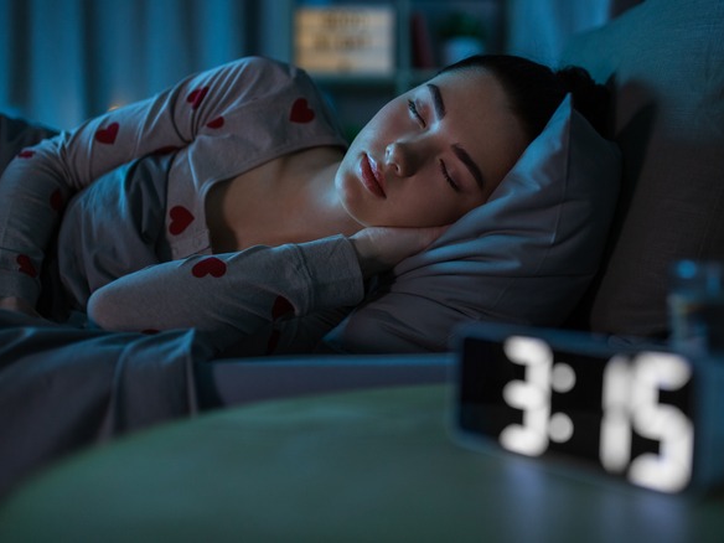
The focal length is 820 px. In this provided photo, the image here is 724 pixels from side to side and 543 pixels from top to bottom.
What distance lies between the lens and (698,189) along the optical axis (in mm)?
979

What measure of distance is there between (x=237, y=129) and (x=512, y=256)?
1.77 feet

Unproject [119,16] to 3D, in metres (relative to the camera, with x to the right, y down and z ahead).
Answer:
(-0.92, -0.97, 3.13)

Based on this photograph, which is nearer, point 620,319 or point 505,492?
point 505,492

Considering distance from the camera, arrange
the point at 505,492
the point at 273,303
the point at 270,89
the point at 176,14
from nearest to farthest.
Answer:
the point at 505,492 → the point at 273,303 → the point at 270,89 → the point at 176,14

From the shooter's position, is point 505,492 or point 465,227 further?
point 465,227

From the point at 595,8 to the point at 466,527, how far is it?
3038 millimetres

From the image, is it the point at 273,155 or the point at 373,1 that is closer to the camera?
the point at 273,155

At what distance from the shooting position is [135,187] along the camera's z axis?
49.4 inches

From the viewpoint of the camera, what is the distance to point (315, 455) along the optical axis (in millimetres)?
454

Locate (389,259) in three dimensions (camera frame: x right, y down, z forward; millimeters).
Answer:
(37, -15, 1073)

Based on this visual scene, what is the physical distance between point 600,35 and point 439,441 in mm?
1062

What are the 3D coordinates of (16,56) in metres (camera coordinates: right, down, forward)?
(-1.30, -0.81, 3.08)

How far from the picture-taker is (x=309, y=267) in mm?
973

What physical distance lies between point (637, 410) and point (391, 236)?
67 centimetres

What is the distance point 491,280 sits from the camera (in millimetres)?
960

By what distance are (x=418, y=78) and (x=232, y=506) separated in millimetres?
2836

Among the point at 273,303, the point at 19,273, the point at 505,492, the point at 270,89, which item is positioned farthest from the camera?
the point at 270,89

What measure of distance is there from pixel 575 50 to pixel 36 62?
2320 millimetres

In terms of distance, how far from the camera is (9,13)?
306 centimetres

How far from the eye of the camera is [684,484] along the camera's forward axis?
0.40 metres

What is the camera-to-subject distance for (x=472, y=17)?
307 cm

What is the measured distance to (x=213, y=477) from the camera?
0.42m
